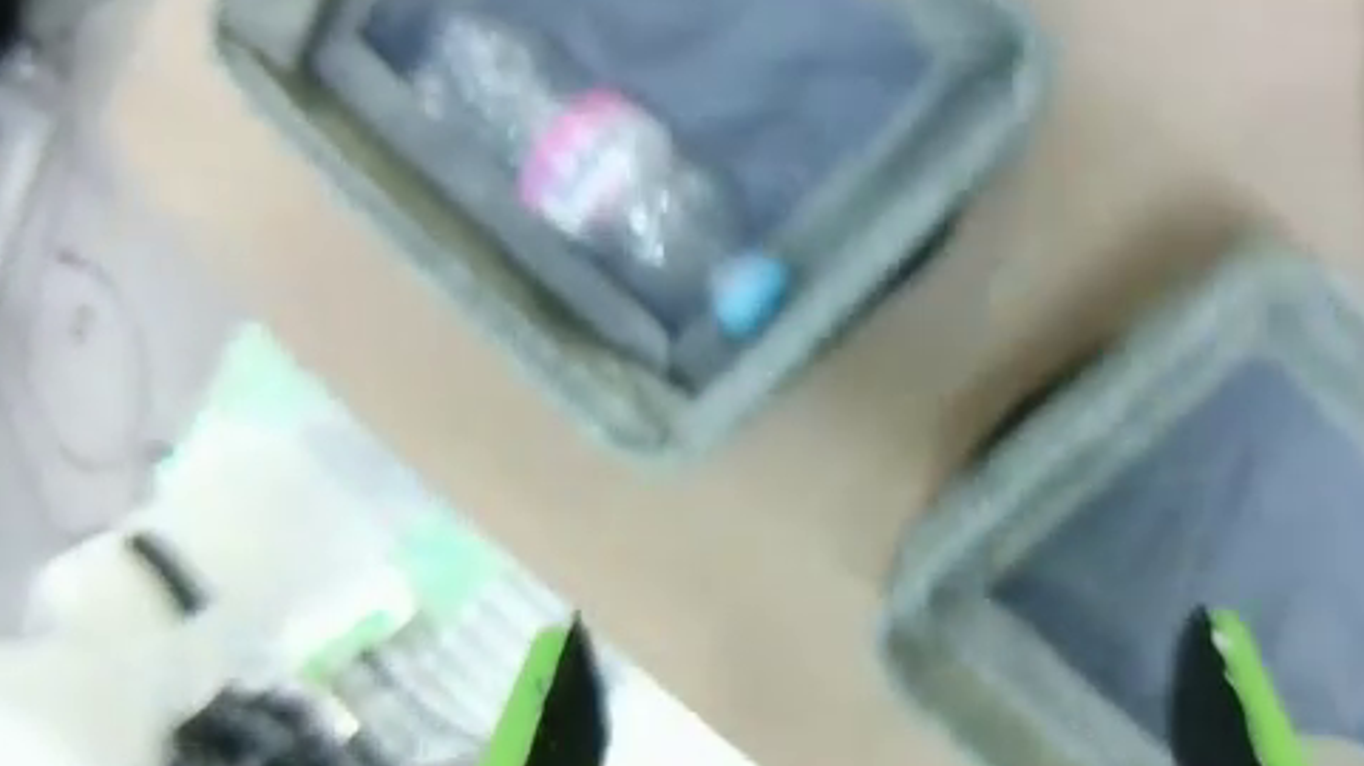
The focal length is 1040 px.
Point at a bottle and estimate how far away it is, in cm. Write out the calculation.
Pixel: (596, 165)
Endpoints: (559, 229), (649, 116)
Size in pixels = √((649 − 559)² + (229 − 116)²) = 144 px
Real size ≈ 5.5 cm
Distance from the camera = focal length × real size ÷ size in pixels = 1040 × 5.5 ÷ 144 = 39.7 cm
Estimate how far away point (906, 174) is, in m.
0.386
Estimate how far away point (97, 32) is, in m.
1.500
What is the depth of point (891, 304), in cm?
41.9
